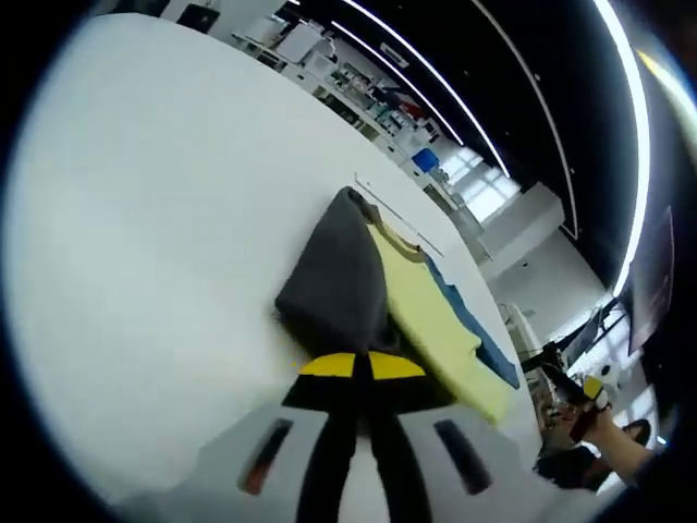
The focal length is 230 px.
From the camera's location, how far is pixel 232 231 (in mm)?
150

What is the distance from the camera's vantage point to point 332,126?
60.3cm

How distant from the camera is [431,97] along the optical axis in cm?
519.2

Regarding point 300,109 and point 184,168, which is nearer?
point 184,168

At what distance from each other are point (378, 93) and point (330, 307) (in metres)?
6.910

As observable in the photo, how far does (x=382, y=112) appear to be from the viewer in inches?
198.36

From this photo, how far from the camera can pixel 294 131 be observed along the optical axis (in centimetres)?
36.3

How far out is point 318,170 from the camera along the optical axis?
1.069ft

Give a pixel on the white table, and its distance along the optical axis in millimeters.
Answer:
[163, 217], 109 millimeters

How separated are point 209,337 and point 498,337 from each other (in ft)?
2.159

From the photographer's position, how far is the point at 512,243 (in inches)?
145.22

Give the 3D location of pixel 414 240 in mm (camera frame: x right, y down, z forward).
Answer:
(110, -29, 449)

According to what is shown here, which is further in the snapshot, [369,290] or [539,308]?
[539,308]

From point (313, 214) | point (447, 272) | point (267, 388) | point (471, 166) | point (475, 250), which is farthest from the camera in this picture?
point (471, 166)

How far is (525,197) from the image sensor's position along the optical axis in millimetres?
3782

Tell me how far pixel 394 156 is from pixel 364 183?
2065mm

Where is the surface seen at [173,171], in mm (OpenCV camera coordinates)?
(-150, -67, 130)

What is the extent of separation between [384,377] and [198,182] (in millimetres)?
190
